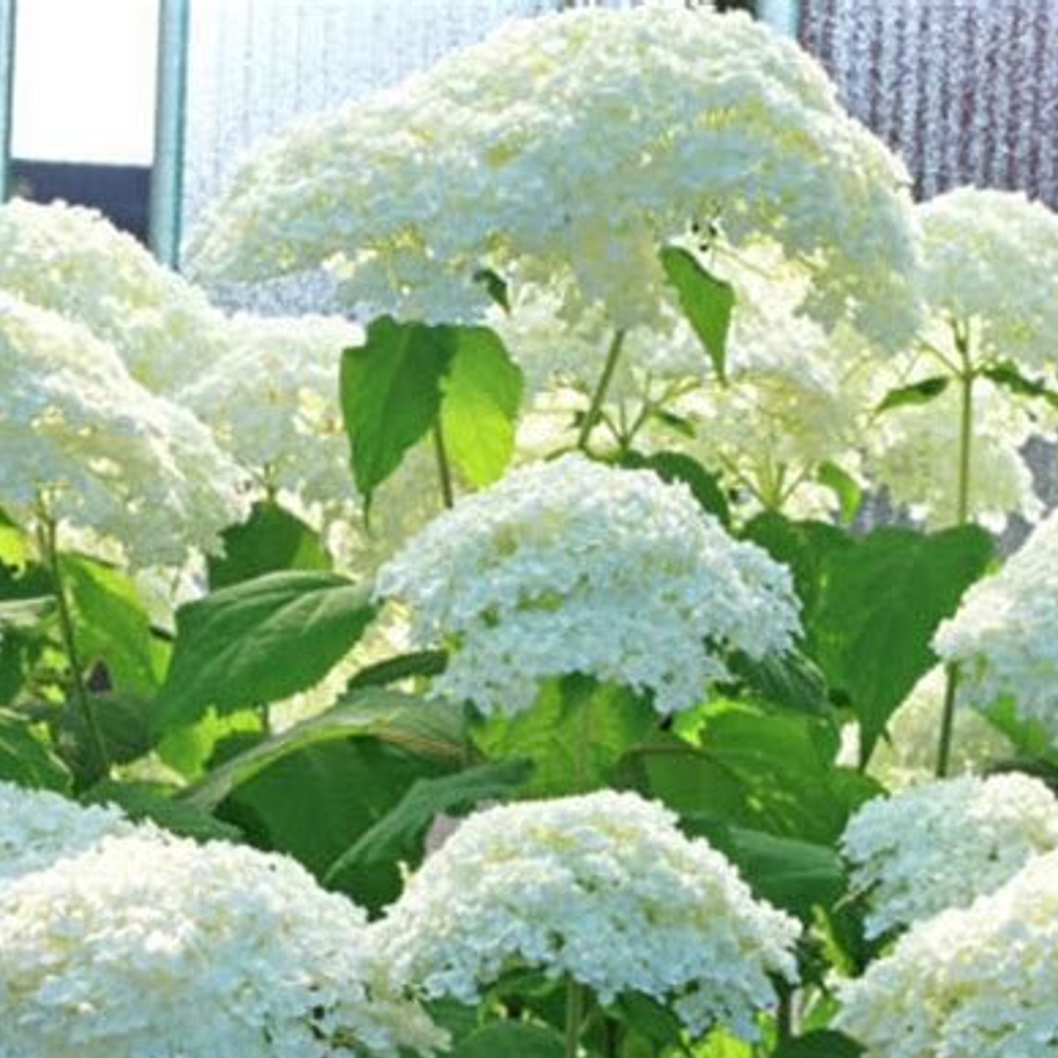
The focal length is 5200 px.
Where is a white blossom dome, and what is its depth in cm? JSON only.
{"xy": [593, 912], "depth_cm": 215.5}
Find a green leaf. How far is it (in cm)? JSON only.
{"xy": [339, 726], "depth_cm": 248.9}
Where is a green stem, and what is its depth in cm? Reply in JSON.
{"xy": [72, 642], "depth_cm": 267.7}
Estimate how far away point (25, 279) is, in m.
2.967
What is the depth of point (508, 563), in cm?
237.1
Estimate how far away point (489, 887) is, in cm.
215.6
